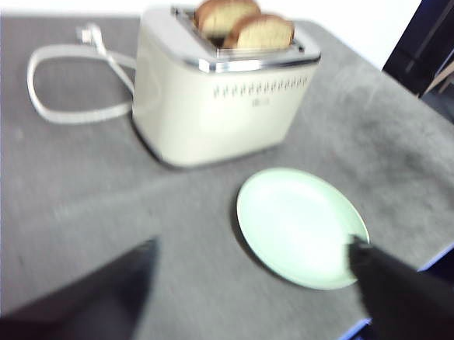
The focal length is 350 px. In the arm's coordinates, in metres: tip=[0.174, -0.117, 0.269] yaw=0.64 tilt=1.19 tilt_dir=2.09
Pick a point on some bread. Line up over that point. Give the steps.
Bread: pixel (260, 31)
Going straight down, the gripper lands: below the picture
Gap right in the picture ≈ 0.023 m
Gap up in the picture ≈ 0.371 m
Picture right, in the arm's axes = (cos(yaw), sin(yaw)) = (cos(0.64), sin(0.64)) = (0.802, 0.597)
Picture up, in the arm's axes = (-sin(yaw), cos(yaw)) = (-0.597, 0.802)
Move = gap right × picture right + gap up × picture up = 0.023 × (0.802, 0.597) + 0.371 × (-0.597, 0.802) = (-0.203, 0.311) m
Goal = tip + move = (0.174, -0.117) + (-0.203, 0.311) = (-0.029, 0.194) m
Length of the move = √((-0.203)² + 0.311²) = 0.371 m
Lined up before moving (within 0.02 m)? 0.371 ≥ 0.02, so no
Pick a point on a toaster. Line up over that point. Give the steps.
Toaster: pixel (211, 103)
Going straight down, the gripper lands: below the picture
Gap right in the picture ≈ -0.015 m
Gap up in the picture ≈ 0.308 m
Picture right, in the arm's axes = (cos(yaw), sin(yaw)) = (cos(0.64), sin(0.64)) = (0.802, 0.597)
Picture up, in the arm's axes = (-sin(yaw), cos(yaw)) = (-0.597, 0.802)
Move = gap right × picture right + gap up × picture up = -0.015 × (0.802, 0.597) + 0.308 × (-0.597, 0.802) = (-0.196, 0.238) m
Goal = tip + move = (0.174, -0.117) + (-0.196, 0.238) = (-0.022, 0.121) m
Length of the move = √((-0.196)² + 0.238²) = 0.308 m
Lined up before moving (within 0.02 m)? 0.308 ≥ 0.02, so no
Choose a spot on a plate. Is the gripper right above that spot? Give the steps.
Plate: pixel (298, 222)
Going straight down, the gripper lands: below the picture
Gap right in the picture ≈ 0.147 m
Gap up in the picture ≈ 0.256 m
Picture right, in the arm's axes = (cos(yaw), sin(yaw)) = (cos(0.64), sin(0.64)) = (0.802, 0.597)
Picture up, in the arm's axes = (-sin(yaw), cos(yaw)) = (-0.597, 0.802)
Move = gap right × picture right + gap up × picture up = 0.147 × (0.802, 0.597) + 0.256 × (-0.597, 0.802) = (-0.035, 0.293) m
Goal = tip + move = (0.174, -0.117) + (-0.035, 0.293) = (0.139, 0.176) m
Length of the move = √((-0.035)² + 0.293²) = 0.295 m
Lined up (within 0.02 m)? 0.295 ≥ 0.02, so no
